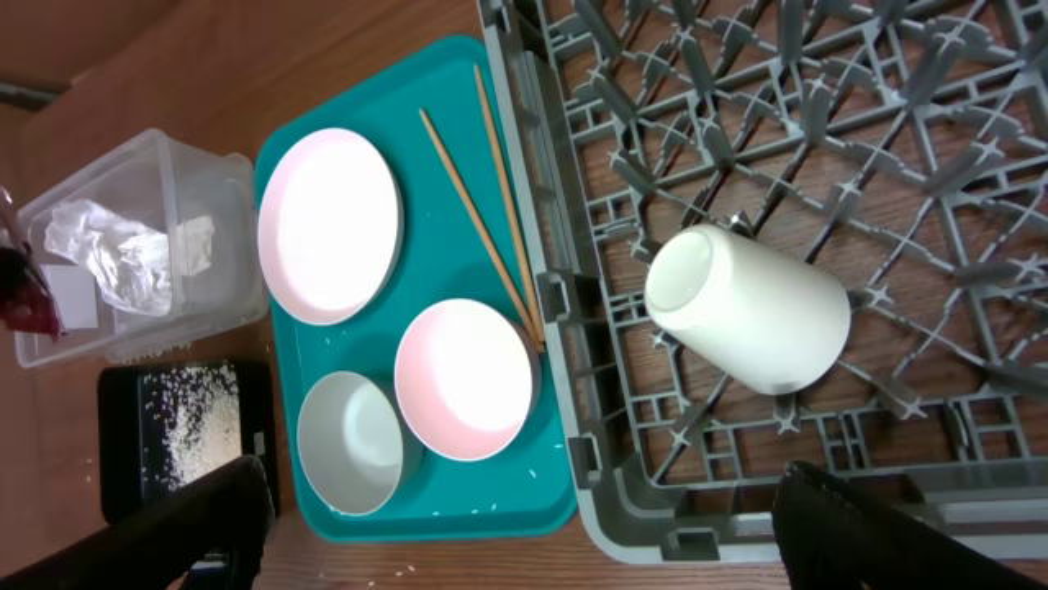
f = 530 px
approx. length of the white cup - 103 millimetres.
camera range to the white cup - 250 millimetres.
sensor-to-crumpled white napkin distance - 589 millimetres.
the white cup - width - 66 millimetres.
estimated 3D distance, the crumpled white napkin located at (x=107, y=254) to the white cup located at (x=745, y=312) - 663 millimetres.
